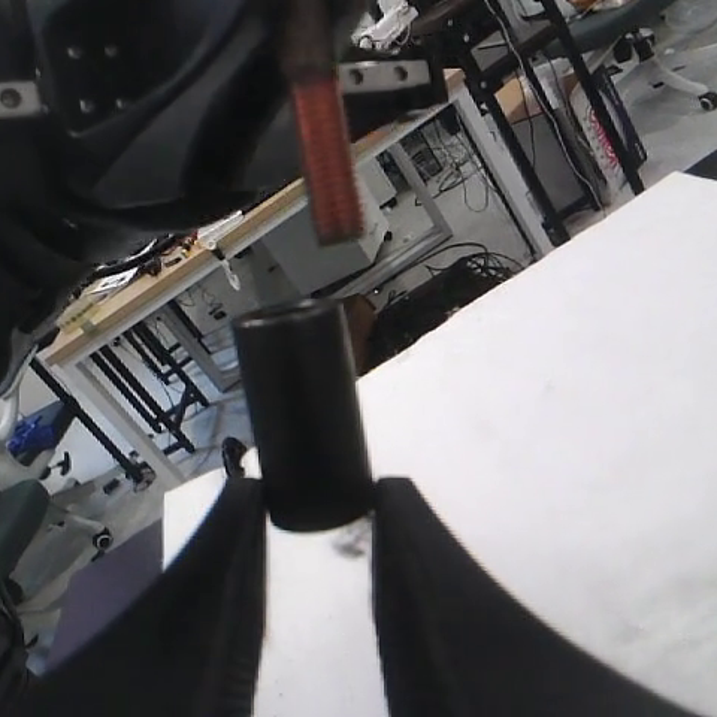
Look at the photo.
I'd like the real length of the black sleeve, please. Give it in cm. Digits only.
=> 3.5
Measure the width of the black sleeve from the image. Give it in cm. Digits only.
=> 1.7
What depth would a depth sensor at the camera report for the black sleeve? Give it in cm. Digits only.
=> 11.1
